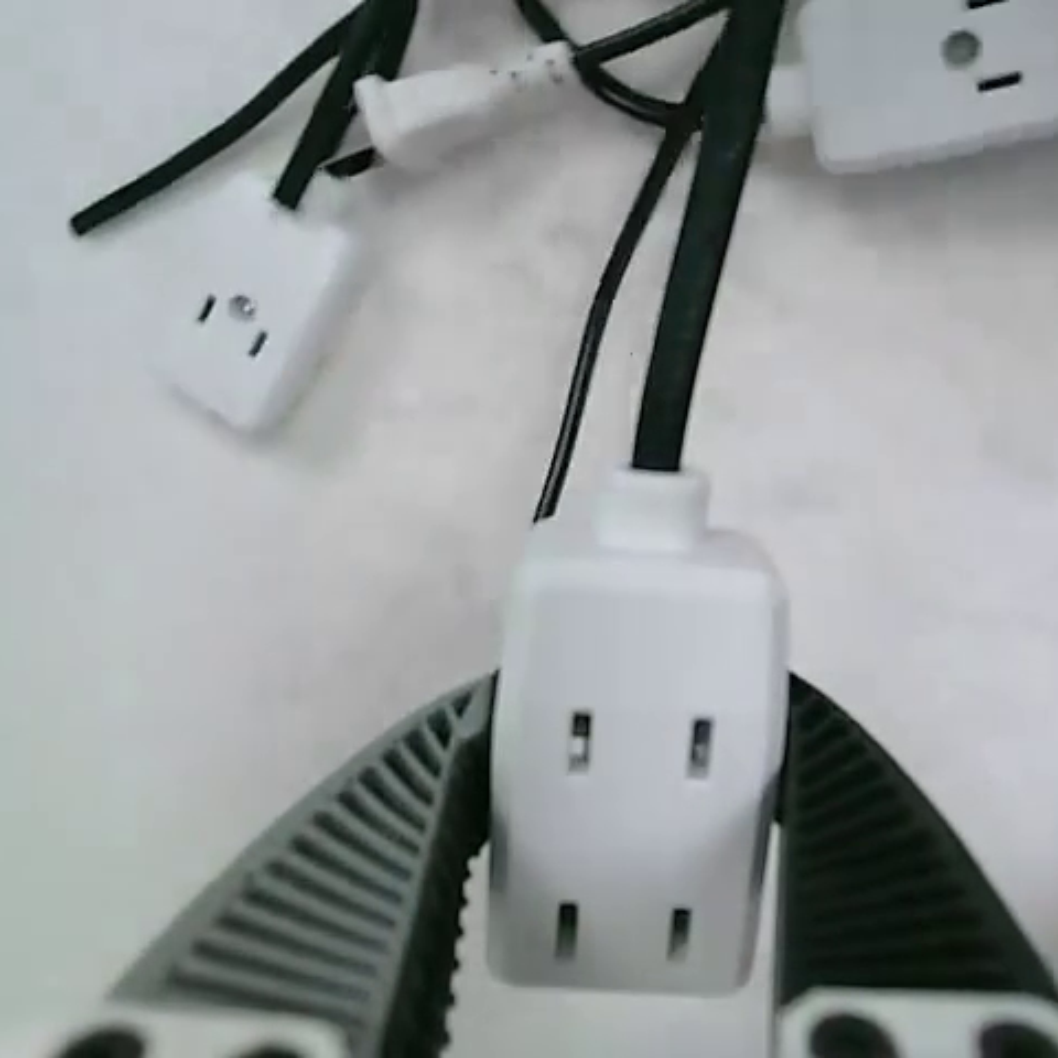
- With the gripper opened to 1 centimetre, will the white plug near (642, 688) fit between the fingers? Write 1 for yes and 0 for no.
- 0
